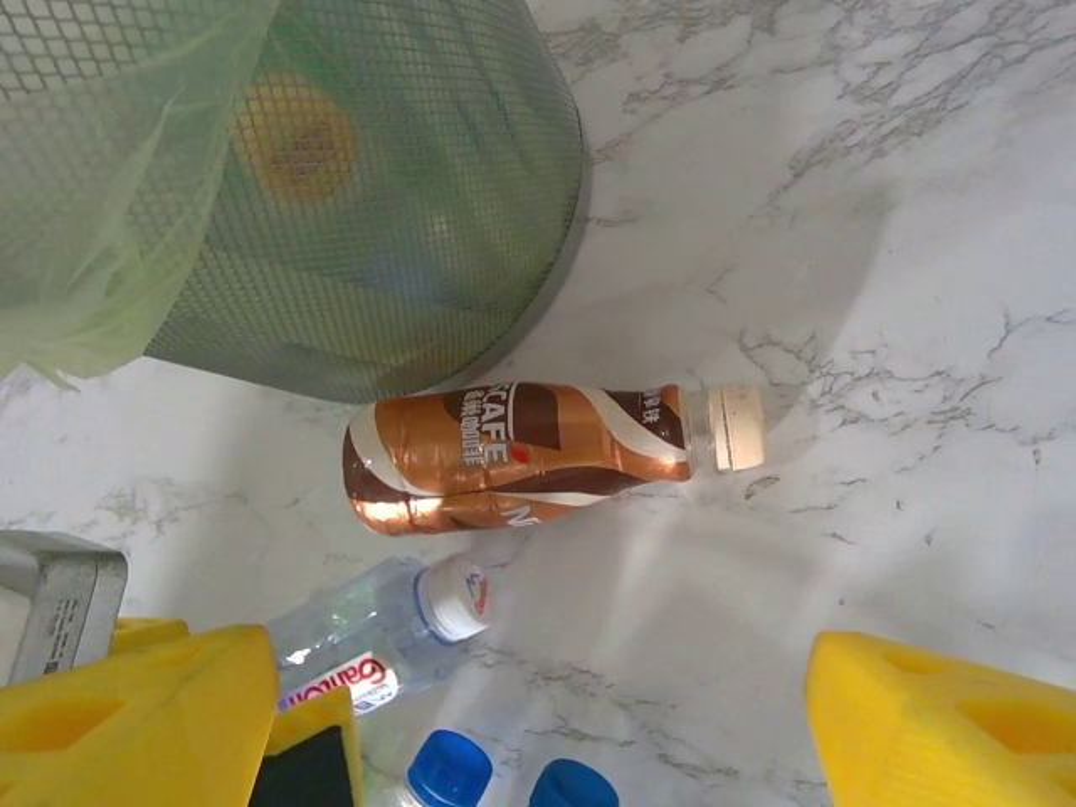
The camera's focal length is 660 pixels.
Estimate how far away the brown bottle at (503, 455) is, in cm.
25.3
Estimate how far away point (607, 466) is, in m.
0.245
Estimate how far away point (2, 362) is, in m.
0.163
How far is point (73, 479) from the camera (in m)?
0.439
